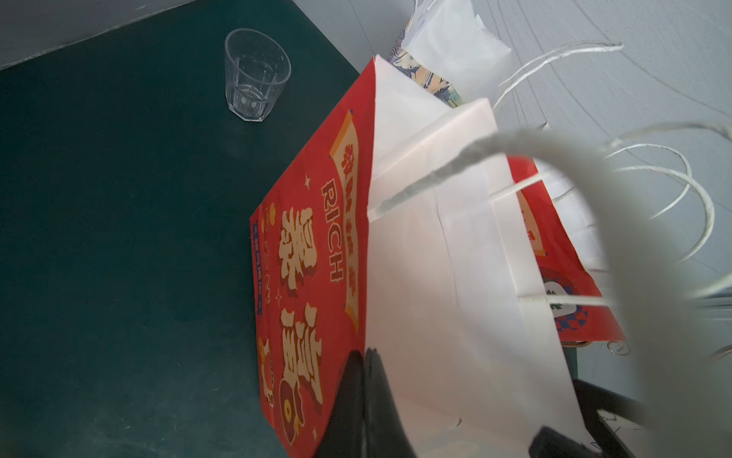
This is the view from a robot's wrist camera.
Say the depth of the surface at <275, 400>.
a. 7.4 centimetres
b. 36.3 centimetres
c. 21.4 centimetres
d. 12.6 centimetres
c
Camera-to-surface at <259, 20> range?
a. 48.0 centimetres
b. 33.6 centimetres
a
Next: the surface at <345, 26> or the surface at <245, 336>, which is closer to the camera?
a. the surface at <345, 26>
b. the surface at <245, 336>
b
the depth at the surface at <621, 74>?
a. 41.4 centimetres
b. 23.7 centimetres
a
Find out if the surface at <234, 343> is farther than 14 centimetres from the camera
a. Yes
b. No
a
Estimate how far from the lens the surface at <414, 20> is.
a. 30.6 centimetres
b. 66.8 centimetres
c. 45.2 centimetres
a
